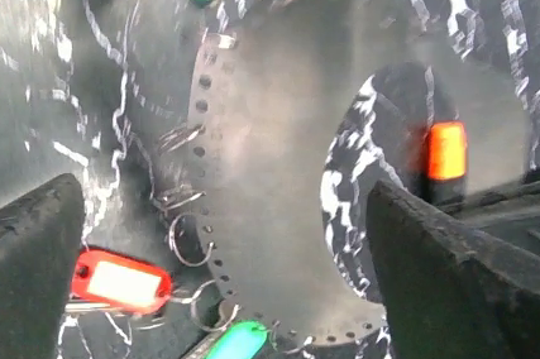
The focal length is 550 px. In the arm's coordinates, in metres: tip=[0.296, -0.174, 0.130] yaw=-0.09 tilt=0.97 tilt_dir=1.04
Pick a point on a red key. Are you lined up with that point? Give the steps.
Red key: pixel (120, 279)
Spot straight below the gripper: (94, 152)
Gap right in the picture ≈ 0.010 m
Gap up in the picture ≈ -0.057 m
Picture right, in the arm's axes = (cos(yaw), sin(yaw)) = (cos(-0.09), sin(-0.09)) = (0.996, -0.090)
Picture up, in the arm's axes = (-sin(yaw), cos(yaw)) = (0.090, 0.996)
Move = gap right × picture right + gap up × picture up = 0.010 × (0.996, -0.090) + (-0.057) × (0.090, 0.996) = (0.005, -0.058) m
New position = tip + move = (0.296, -0.174) + (0.005, -0.058) = (0.301, -0.232) m
Distance to move = √(0.005² + (-0.058)²) = 0.058 m
Lined up (within 0.02 m)? 0.058 ≥ 0.02, so no
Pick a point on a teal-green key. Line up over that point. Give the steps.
Teal-green key: pixel (227, 355)
Spot straight below the gripper: (94, 152)
Gap right in the picture ≈ 0.064 m
Gap up in the picture ≈ -0.104 m
Picture right, in the arm's axes = (cos(yaw), sin(yaw)) = (cos(-0.09), sin(-0.09)) = (0.996, -0.090)
Picture up, in the arm's axes = (-sin(yaw), cos(yaw)) = (0.090, 0.996)
Move = gap right × picture right + gap up × picture up = 0.064 × (0.996, -0.090) + (-0.104) × (0.090, 0.996) = (0.054, -0.109) m
New position = tip + move = (0.296, -0.174) + (0.054, -0.109) = (0.350, -0.283) m
Distance to move = √(0.054² + (-0.109)²) = 0.122 m
Lined up before moving (within 0.02 m)? 0.122 ≥ 0.02, so no
